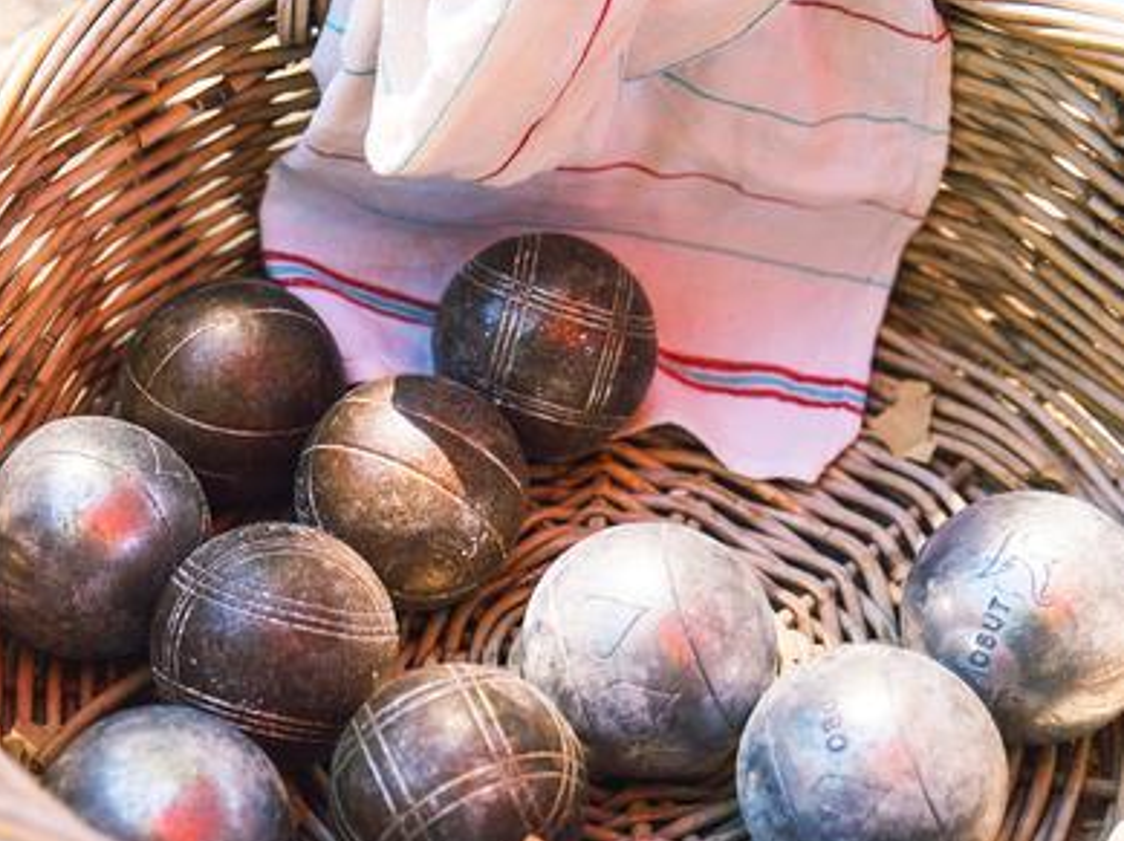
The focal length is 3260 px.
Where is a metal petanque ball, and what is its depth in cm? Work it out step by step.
Position in the image: (876, 767)
Edge pixels: (749, 729), (1004, 807)
Apparent size = √((1004 − 749)² + (807 − 729)²) = 267 px
Real size ≈ 7.5 cm
Depth = focal length × real size / apparent size = 3260 × 7.5 / 267 = 91.6 cm
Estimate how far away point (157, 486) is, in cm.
97.3
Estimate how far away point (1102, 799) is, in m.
0.983
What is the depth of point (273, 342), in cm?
102.2
